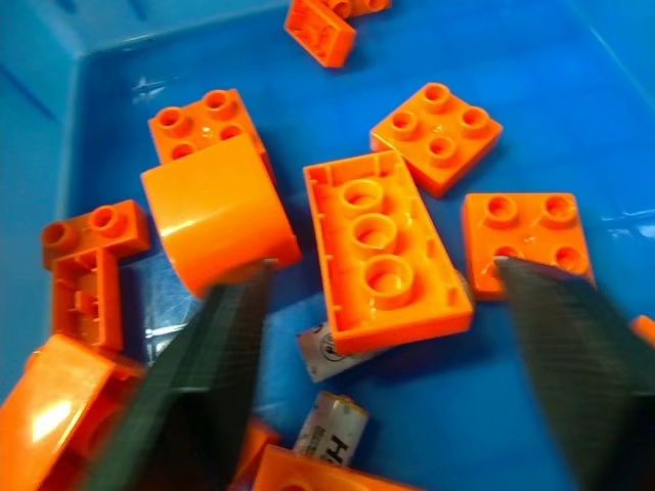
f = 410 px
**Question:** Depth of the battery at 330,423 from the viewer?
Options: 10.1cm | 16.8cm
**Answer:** 10.1cm

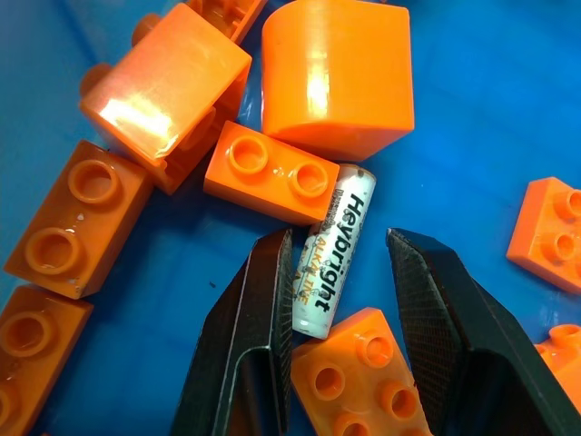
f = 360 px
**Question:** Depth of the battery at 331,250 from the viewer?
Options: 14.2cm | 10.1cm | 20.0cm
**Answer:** 10.1cm

